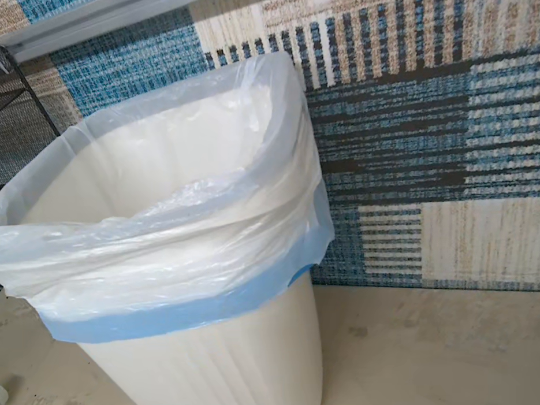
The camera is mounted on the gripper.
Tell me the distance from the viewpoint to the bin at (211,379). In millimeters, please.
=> 310 mm, roughly.
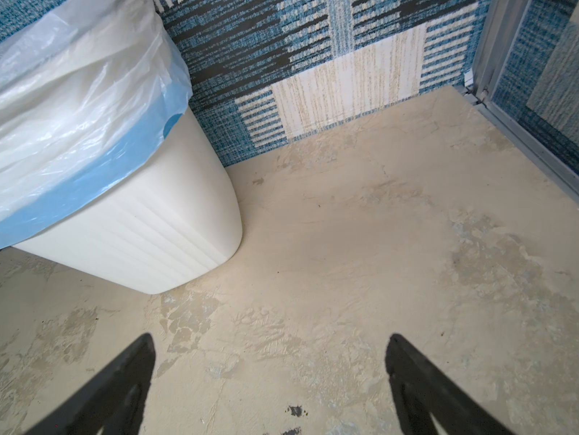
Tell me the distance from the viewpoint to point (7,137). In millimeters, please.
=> 143 mm, roughly.
